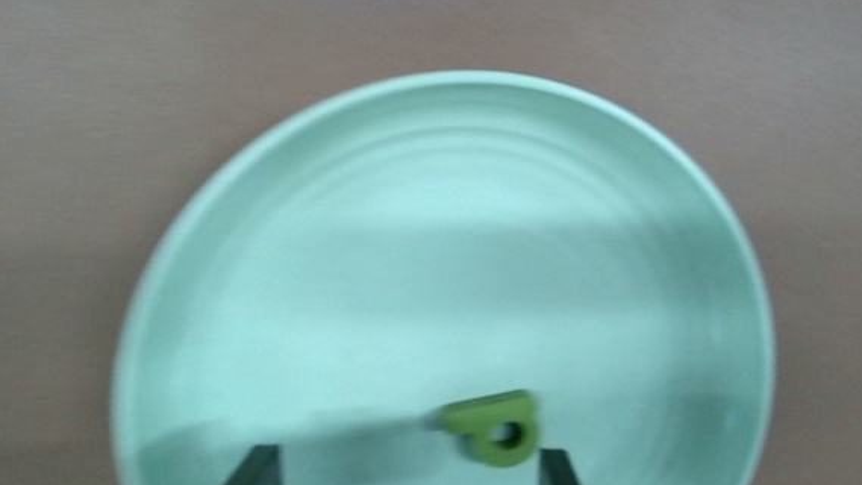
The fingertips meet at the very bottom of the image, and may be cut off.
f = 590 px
1. Gripper pointing at the green plate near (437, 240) with under 50 mm of offset from its axis? (yes/no)
no
2. How far does the hand have to reach forward to get level with the green plate?
28 mm
